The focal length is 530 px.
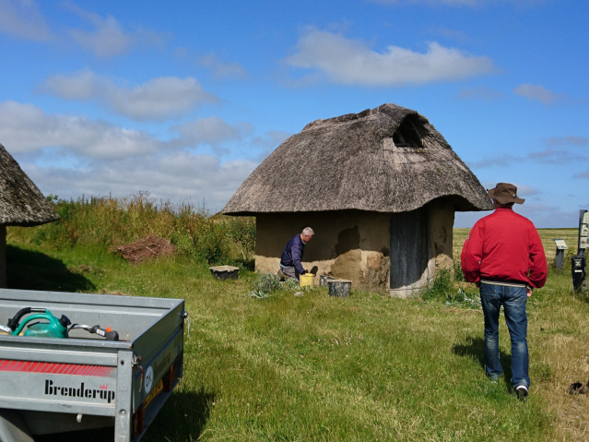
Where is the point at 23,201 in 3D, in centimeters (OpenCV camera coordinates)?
(-393, -28, 764)

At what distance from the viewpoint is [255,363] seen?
5765 millimetres

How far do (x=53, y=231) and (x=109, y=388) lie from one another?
11.9 meters

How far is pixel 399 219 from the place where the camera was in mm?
11350

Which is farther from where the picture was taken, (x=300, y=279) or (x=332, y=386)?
(x=300, y=279)

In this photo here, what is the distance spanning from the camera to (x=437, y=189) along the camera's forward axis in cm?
1086

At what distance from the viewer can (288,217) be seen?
1221cm

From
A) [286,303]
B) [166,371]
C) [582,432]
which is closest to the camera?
[166,371]

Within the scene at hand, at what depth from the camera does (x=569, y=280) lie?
13819 millimetres

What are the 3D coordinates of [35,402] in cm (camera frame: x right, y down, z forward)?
(-137, 96, 276)

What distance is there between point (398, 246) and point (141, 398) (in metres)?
9.00

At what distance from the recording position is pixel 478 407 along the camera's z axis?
4742 millimetres

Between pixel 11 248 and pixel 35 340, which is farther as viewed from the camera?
pixel 11 248

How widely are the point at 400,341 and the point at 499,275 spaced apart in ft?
6.41

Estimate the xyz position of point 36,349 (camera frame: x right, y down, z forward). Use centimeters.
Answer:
(-136, 68, 276)

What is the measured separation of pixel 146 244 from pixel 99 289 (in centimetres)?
307

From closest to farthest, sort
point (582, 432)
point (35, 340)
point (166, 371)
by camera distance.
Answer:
1. point (35, 340)
2. point (166, 371)
3. point (582, 432)

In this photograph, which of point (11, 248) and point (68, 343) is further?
point (11, 248)

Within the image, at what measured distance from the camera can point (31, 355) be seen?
8.97 ft

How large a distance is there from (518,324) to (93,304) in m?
3.83

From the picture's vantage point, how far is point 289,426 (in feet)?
13.7

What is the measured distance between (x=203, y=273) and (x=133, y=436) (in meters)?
9.86

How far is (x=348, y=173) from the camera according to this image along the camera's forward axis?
11132 millimetres
